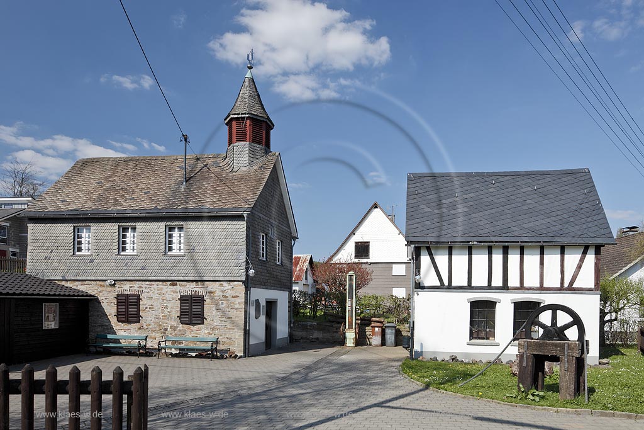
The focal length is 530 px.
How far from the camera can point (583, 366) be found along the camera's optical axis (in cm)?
1135

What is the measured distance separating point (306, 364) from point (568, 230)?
10.1m

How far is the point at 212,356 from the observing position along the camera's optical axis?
62.8ft

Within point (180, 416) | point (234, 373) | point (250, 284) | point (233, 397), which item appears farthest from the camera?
point (250, 284)

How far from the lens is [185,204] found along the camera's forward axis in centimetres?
2055

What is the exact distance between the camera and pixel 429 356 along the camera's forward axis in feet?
59.2

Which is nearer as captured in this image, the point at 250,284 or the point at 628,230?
the point at 250,284

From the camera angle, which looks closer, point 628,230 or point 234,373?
point 234,373

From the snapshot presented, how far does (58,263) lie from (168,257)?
4676mm

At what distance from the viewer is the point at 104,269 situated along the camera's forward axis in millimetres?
20641

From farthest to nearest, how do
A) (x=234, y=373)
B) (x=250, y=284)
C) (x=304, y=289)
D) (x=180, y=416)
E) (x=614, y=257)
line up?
(x=304, y=289) > (x=614, y=257) > (x=250, y=284) > (x=234, y=373) > (x=180, y=416)

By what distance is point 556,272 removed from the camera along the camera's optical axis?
17.7 meters

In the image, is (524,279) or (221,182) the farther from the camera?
(221,182)

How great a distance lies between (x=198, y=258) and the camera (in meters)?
20.0

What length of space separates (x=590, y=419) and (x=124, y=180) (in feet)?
64.3

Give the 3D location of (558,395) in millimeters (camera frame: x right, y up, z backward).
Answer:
(5081, -3859, -11273)

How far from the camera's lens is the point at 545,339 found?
1175 centimetres

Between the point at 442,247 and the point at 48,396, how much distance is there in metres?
14.5

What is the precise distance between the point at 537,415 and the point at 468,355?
7633mm

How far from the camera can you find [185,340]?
19.2 meters

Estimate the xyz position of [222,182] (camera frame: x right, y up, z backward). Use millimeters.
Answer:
(-4156, 1364, -21906)

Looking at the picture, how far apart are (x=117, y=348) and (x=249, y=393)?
31.9ft

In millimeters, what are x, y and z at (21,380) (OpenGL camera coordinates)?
(-3564, -1959, -6223)
